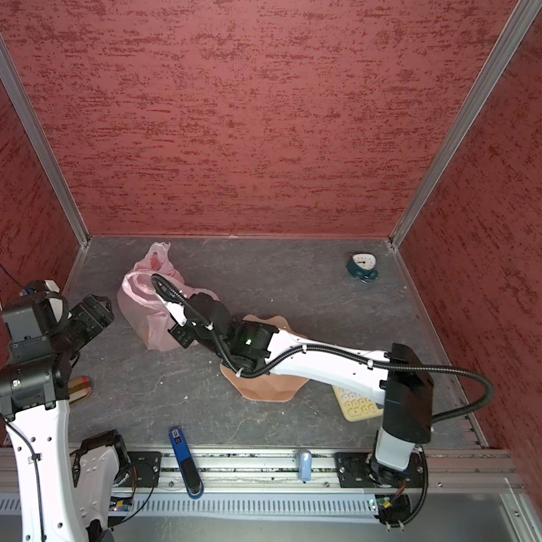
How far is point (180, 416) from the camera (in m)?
0.835
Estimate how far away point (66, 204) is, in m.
1.123
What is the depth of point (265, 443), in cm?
79.7
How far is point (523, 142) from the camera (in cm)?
74.4
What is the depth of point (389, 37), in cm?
76.6
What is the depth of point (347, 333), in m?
0.995
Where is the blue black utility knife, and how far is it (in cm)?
(192, 483), 70.0 cm
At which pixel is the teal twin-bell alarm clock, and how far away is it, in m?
(362, 266), 1.108 m
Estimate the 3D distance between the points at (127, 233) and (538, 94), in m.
1.228
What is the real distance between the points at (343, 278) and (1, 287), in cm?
101.2
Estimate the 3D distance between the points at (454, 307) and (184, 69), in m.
1.002
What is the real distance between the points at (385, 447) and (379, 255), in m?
0.749
